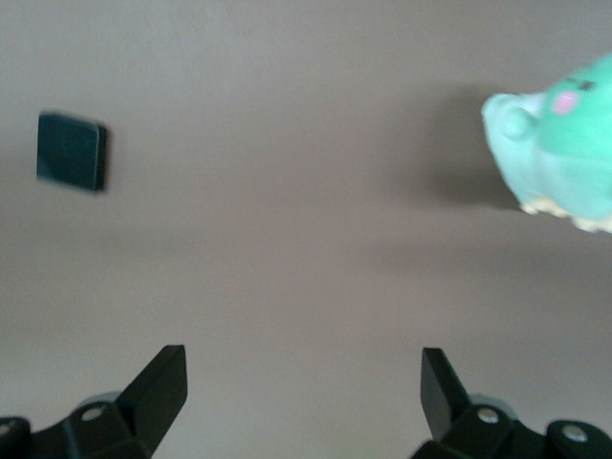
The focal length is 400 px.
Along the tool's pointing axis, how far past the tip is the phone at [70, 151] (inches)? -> 12.1 inches more.
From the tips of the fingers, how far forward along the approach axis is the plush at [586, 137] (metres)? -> Estimated 0.132 metres.
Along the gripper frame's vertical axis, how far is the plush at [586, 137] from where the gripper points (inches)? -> You'd move 3.9 inches up.
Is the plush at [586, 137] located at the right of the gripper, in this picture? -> yes
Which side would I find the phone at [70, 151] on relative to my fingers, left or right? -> The phone at [70, 151]? left.
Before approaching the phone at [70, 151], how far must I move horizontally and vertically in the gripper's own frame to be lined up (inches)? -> Shift 11.3 inches left and 3.7 inches up.
